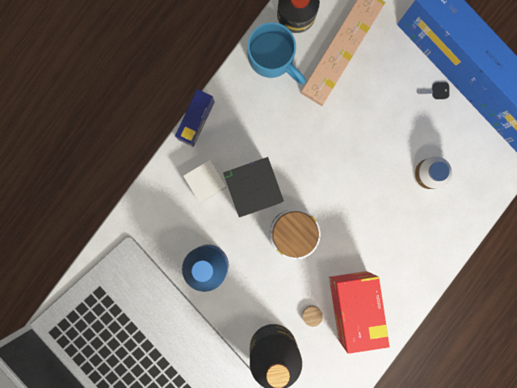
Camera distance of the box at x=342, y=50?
~1.63 metres.
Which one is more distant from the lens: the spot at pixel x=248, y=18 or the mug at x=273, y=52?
The spot at pixel x=248, y=18.
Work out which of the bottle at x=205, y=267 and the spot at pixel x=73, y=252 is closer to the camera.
The bottle at x=205, y=267.
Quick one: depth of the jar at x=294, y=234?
~1.55 metres.
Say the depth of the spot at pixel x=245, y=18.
~2.41 metres.
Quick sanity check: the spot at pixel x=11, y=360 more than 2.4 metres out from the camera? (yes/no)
No.
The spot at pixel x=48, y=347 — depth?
~1.62 metres.
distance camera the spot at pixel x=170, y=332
~1.64 metres.
